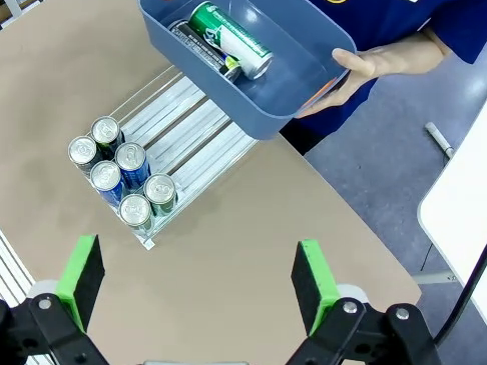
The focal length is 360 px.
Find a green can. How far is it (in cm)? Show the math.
Pixel: (210, 22)
Edges: (195, 8), (265, 69)
Apparent size = √((265 - 195)² + (69 - 8)²) = 93 px
Actual size ≈ 13.6 cm
Depth = focal length · actual size / apparent size = 360 · 13.6 / 93 = 52.6 cm
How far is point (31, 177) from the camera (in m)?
0.721
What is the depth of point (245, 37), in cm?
48.9
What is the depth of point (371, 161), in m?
1.743
